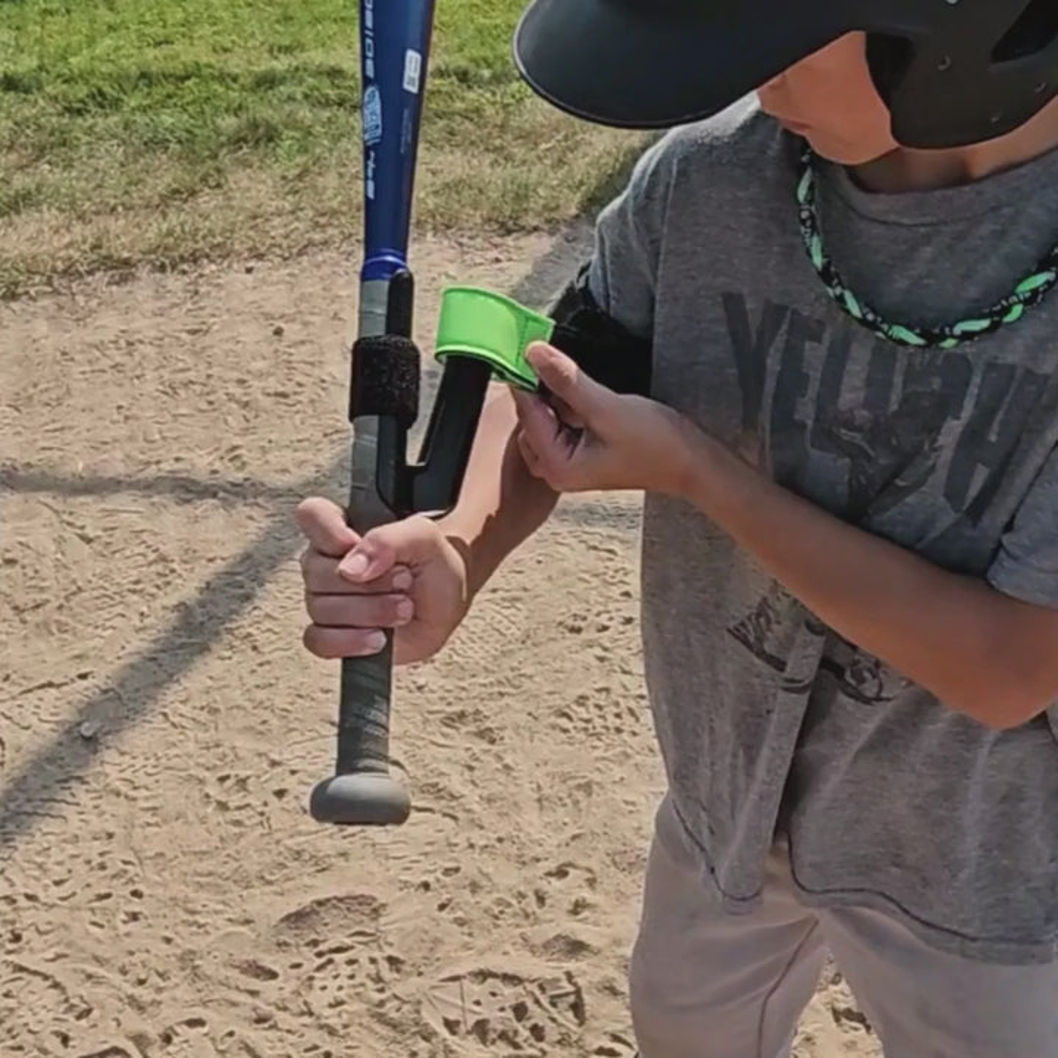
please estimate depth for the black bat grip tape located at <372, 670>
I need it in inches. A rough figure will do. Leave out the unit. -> 65
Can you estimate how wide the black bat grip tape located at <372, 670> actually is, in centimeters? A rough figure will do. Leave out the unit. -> 3
